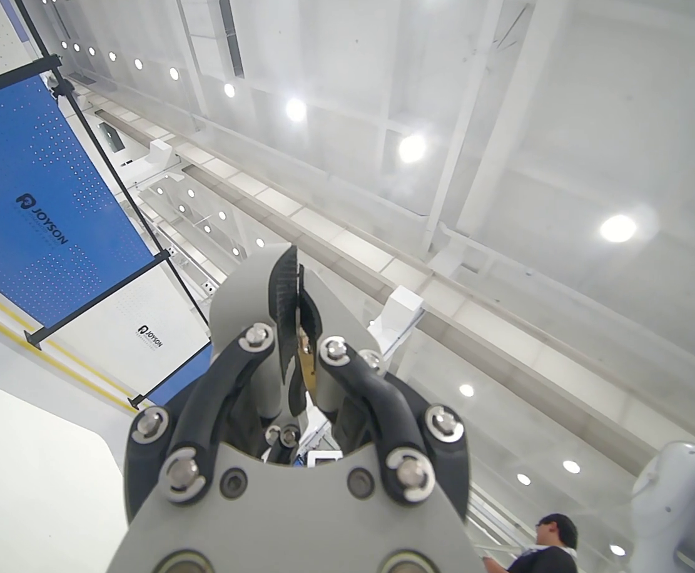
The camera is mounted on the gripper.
Question: The surface at x=411, y=480 or the surface at x=62, y=257, farther from camera?
1: the surface at x=62, y=257
2: the surface at x=411, y=480
Answer: 1

Question: Which one is more in the foreground, the surface at x=366, y=106 or the surface at x=65, y=165?
1: the surface at x=65, y=165
2: the surface at x=366, y=106
Answer: 1

Question: what is distance between the surface at x=65, y=165 and the surface at x=510, y=15
1: 12.4 meters
2: 3.3 meters
3: 23.7 meters
4: 6.4 meters
Answer: 2

Question: checking depth order, the surface at x=386, y=407 or the surface at x=615, y=96 nearer the camera?
1: the surface at x=386, y=407
2: the surface at x=615, y=96
Answer: 1

Question: Find the distance between the surface at x=510, y=15 and the camera.
1: 0.7 meters
2: 1.1 meters
3: 2.3 meters
4: 1.6 meters
Answer: 3

